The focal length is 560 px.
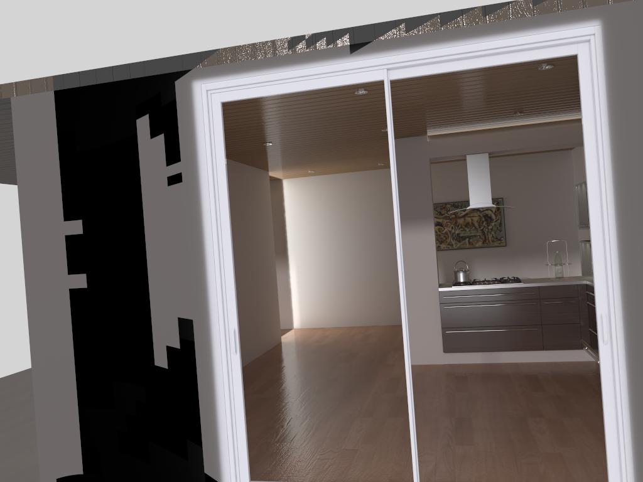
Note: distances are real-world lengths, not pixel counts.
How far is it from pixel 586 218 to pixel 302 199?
4.74m

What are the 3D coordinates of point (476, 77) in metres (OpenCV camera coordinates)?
(1.16, -1.23, 4.18)

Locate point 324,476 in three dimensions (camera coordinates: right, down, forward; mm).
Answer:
(19, 1568, 3713)

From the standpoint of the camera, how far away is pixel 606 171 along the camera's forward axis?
2957 mm

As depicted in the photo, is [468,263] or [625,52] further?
[468,263]

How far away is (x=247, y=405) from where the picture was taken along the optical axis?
5465mm

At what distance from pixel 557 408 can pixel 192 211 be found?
3454mm

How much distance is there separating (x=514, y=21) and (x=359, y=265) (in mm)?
6895

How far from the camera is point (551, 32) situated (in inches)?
118

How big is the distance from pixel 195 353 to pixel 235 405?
0.41 m

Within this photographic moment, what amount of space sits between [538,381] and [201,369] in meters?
3.60

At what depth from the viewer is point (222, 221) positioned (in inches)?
137

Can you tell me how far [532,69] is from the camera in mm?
4067

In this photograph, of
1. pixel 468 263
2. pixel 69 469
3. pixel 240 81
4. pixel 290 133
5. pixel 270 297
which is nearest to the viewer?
pixel 240 81

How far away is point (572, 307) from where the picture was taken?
615 centimetres

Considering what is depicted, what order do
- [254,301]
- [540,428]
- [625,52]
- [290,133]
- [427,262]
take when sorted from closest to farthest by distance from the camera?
[625,52]
[540,428]
[290,133]
[427,262]
[254,301]

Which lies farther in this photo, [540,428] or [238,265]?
[238,265]

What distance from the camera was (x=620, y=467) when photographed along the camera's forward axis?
3010mm

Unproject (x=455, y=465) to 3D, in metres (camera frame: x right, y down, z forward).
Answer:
(0.90, 1.50, 3.73)

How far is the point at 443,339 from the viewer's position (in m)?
6.47

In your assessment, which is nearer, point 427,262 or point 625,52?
point 625,52

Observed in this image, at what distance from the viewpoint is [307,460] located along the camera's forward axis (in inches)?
157

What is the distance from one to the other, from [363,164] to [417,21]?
5653 mm
